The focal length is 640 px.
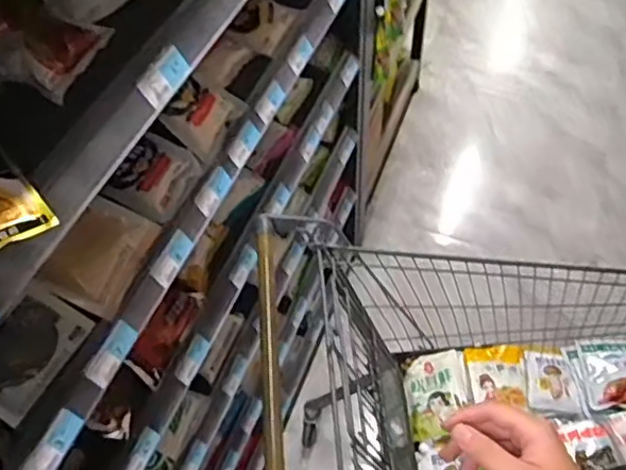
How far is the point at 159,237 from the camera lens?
2.717 feet

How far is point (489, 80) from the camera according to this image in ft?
8.31

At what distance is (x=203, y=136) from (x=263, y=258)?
0.21 metres

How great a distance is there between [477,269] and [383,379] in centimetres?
26.4

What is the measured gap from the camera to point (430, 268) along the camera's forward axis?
1135 millimetres

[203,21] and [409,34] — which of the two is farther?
[409,34]

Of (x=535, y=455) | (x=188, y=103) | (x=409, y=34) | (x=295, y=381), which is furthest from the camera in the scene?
(x=409, y=34)

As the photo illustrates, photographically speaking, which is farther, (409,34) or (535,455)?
(409,34)

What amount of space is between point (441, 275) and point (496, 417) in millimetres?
656

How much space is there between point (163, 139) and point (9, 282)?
37.2cm

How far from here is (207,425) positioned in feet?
3.77

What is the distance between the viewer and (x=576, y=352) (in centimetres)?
128.2

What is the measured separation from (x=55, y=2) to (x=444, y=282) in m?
0.75

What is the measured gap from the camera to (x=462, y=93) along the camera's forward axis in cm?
246.9

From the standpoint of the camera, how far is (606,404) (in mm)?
1204

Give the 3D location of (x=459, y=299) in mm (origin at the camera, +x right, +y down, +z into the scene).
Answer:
(284, 124, 1206)

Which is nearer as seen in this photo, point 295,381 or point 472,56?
point 295,381

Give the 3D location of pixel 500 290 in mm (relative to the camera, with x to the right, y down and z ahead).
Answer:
(357, 106, 1185)

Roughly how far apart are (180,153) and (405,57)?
165.6cm

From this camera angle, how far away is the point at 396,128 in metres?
2.42

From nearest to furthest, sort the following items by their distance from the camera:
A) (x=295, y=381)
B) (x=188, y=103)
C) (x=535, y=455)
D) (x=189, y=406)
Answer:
(x=535, y=455)
(x=188, y=103)
(x=189, y=406)
(x=295, y=381)

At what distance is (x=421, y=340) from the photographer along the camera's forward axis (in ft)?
4.33

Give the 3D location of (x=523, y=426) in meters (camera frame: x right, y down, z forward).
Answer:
(0.169, 0.154, 0.492)
